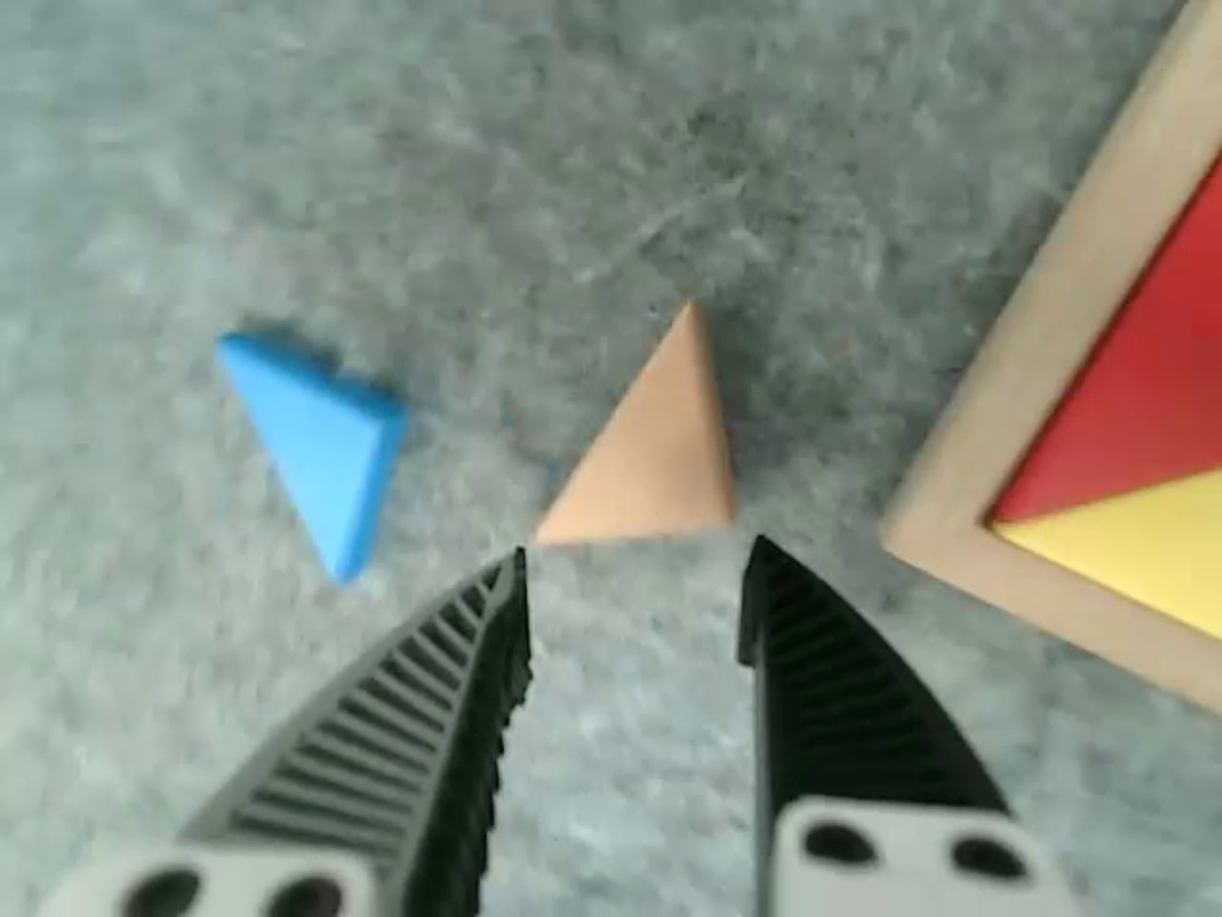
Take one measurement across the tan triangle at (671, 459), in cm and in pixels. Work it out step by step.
Real size ≈ 2.6 cm
Endpoints: (610, 419), (734, 501)
Apparent size = √((734 - 610)² + (501 - 419)²) = 149 px
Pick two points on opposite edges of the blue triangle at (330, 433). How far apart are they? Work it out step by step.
Real size ≈ 2.9 cm
Endpoints: (276, 462), (400, 398)
Apparent size = √((400 - 276)² + (462 - 398)²) = 140 px
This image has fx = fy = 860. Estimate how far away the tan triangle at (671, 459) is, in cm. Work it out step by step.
Distance from the camera = focal length × real size / apparent size = 860 × 2.6 / 149 = 15.0 cm
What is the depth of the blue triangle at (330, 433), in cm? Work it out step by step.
Distance from the camera = focal length × real size / apparent size = 860 × 2.9 / 140 = 17.8 cm
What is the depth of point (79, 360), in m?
0.20
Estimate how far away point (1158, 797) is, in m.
0.15
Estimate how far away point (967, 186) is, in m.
0.13
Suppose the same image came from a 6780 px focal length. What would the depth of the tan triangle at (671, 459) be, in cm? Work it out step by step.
Distance from the camera = focal length × real size / apparent size = 6780 × 2.6 / 149 = 118.3 cm
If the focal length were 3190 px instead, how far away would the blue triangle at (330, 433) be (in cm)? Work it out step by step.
Distance from the camera = focal length × real size / apparent size = 3190 × 2.9 / 140 = 66.1 cm
